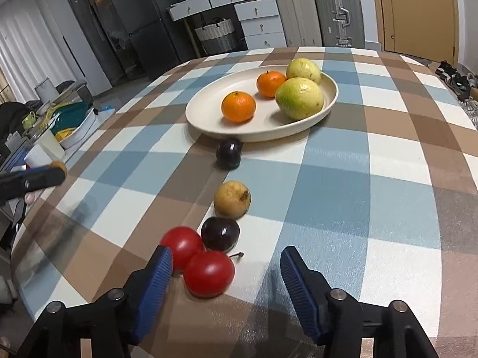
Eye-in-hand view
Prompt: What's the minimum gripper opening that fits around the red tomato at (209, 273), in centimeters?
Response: 2.8

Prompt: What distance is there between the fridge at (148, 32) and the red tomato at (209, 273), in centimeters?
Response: 240.1

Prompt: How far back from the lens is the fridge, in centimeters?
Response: 169.1

